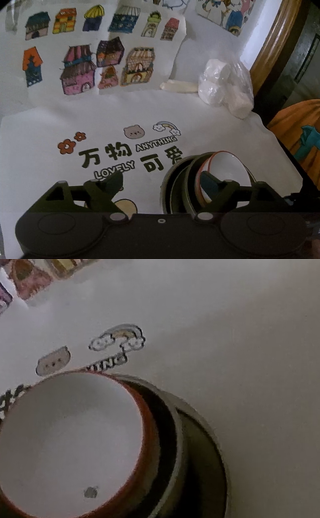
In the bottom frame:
Which has the larger depth value, the surface at [135, 317] or the dark plate at [214, 480]? surface at [135, 317]
How far back from the lens is the dark bowl at [167, 445]? I need it in inches. Just the number. 7.0
Estimate the distance that separates the dark plate at [214, 480] and the surface at [255, 442]. I need it in inches. Just the number. 2.3
Where along the depth axis is the surface at [255, 442], counting from the camera? I need it in inches. Just the number. 9.2
Determine whether the surface at [59, 336] is located at a distance greater than 30 inches from the camera. (yes/no) no
